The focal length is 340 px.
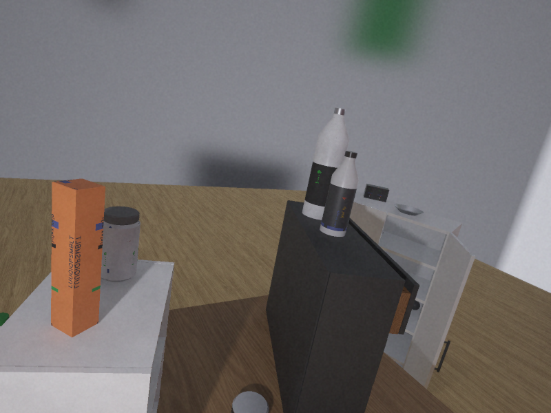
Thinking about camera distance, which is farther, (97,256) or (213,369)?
(213,369)

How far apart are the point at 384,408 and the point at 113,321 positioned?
0.750m

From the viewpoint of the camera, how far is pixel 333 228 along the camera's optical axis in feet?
2.834

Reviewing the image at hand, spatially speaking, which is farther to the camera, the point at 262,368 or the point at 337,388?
the point at 262,368

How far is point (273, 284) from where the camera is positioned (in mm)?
1161

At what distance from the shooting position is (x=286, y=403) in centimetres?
81.7

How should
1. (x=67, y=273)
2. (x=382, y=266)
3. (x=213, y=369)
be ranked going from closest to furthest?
(x=67, y=273) → (x=382, y=266) → (x=213, y=369)

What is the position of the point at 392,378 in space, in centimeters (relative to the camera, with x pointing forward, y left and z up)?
(101.6, -34.7, -50.7)

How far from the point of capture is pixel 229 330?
42.91 inches

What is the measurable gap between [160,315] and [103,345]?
95mm

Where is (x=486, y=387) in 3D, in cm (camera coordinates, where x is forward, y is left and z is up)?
(207.2, -127.1, -108.9)

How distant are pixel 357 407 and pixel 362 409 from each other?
0.045 ft

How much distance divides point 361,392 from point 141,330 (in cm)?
51.3

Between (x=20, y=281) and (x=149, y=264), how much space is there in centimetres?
213.4

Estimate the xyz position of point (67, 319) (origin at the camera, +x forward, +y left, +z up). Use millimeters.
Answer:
(449, 272, -147)

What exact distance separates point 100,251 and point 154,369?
0.316 meters

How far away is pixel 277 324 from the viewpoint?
3.366ft

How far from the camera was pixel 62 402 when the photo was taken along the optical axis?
409 millimetres

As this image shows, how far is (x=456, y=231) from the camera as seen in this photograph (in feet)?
5.762

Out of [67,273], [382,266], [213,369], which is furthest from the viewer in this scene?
[213,369]

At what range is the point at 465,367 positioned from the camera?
2215 millimetres

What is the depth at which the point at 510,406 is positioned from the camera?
195.1 cm

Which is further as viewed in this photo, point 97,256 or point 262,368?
point 262,368
